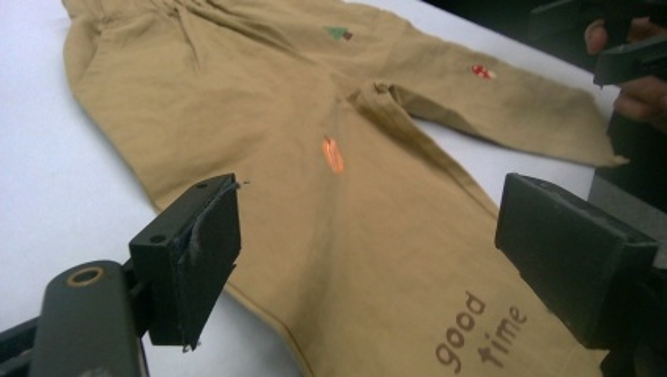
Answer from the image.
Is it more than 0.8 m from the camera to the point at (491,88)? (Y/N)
N
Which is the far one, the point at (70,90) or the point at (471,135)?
point at (471,135)
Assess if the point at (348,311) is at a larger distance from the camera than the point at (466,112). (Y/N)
N
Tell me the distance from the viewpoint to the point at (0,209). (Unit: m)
0.163
